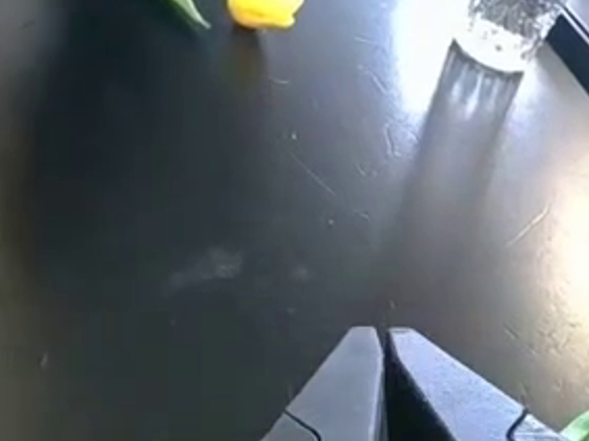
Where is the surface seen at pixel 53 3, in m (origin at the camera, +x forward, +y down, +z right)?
(0.407, -0.127, -0.140)

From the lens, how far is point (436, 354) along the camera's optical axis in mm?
93

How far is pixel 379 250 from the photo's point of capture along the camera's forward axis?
1.101ft

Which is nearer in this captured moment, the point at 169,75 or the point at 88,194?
the point at 88,194

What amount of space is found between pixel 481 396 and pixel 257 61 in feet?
1.208

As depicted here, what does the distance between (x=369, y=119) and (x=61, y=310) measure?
0.730 feet

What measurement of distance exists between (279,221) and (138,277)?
77 millimetres

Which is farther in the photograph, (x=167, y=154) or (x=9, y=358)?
(x=167, y=154)

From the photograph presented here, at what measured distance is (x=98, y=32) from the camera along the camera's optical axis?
1.305 ft

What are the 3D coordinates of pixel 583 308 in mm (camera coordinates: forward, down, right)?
(347, 47, 153)

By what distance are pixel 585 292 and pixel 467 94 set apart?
17.3cm

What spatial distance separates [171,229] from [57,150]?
0.068 metres

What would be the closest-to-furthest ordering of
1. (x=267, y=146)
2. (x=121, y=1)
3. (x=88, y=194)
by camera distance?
(x=88, y=194)
(x=267, y=146)
(x=121, y=1)

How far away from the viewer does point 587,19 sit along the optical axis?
286.5 centimetres

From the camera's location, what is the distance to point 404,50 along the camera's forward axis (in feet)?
1.594

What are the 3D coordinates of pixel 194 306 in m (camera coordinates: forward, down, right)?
(0.283, 0.036, -0.041)

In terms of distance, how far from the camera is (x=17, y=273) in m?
0.271

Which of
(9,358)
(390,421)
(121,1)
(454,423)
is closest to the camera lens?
(454,423)

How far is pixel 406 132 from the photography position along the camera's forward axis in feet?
1.361

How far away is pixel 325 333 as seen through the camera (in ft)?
0.956

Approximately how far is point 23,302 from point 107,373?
4.4cm

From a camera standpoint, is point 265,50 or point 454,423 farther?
point 265,50

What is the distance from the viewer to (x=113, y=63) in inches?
15.01
